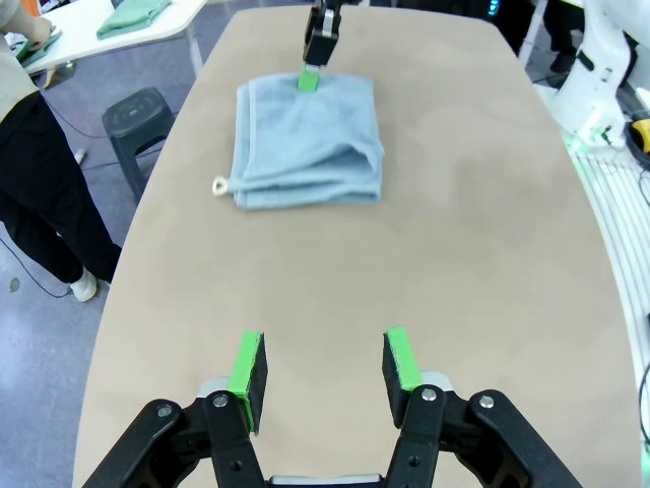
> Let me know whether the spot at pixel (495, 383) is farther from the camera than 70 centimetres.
no
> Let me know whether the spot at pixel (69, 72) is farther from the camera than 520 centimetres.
no
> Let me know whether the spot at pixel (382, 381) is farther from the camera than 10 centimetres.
yes
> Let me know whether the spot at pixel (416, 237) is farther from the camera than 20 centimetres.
yes
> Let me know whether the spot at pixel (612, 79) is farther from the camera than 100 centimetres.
no
